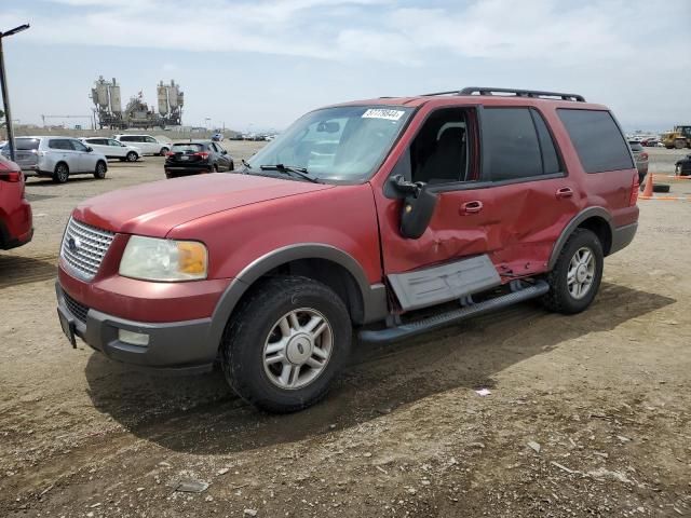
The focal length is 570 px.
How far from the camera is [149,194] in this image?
358 centimetres

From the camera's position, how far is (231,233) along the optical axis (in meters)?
3.01

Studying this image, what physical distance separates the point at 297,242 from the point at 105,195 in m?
1.46

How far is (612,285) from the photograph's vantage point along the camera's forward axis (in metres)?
6.34

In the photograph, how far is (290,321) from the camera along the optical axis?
128 inches

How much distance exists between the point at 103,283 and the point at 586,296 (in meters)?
4.22

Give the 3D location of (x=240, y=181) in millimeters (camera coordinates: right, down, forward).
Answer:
(-703, -516, 3809)

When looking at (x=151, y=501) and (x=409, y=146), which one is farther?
(x=409, y=146)

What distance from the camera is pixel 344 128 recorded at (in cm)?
415

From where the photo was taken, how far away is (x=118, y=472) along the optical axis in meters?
2.79

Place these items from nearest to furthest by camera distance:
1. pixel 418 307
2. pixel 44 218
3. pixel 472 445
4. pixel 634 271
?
1. pixel 472 445
2. pixel 418 307
3. pixel 634 271
4. pixel 44 218

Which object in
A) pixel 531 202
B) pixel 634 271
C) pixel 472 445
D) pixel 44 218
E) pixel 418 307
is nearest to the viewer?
pixel 472 445

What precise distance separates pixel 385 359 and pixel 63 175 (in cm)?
1833

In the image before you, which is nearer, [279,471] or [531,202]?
[279,471]

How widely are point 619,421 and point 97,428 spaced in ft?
9.78

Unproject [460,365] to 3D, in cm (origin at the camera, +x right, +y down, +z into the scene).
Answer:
(83, 76, 409)

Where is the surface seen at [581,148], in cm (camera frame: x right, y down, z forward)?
(211, -99, 510)

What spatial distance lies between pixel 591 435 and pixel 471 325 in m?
1.87

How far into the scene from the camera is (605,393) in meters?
3.67

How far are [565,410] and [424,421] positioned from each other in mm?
876

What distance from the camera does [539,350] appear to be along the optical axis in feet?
14.5

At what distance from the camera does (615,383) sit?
3820mm

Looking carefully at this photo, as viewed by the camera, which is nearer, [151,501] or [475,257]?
[151,501]
